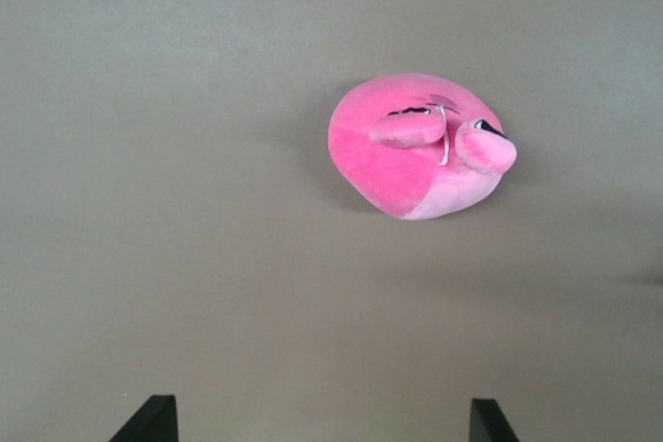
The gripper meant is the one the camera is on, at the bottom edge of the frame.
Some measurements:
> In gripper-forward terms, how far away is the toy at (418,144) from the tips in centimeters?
26.7 centimeters
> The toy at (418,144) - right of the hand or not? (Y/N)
Y
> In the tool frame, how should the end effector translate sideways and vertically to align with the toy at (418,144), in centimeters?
6.4 centimeters to the right / 12.2 centimeters up
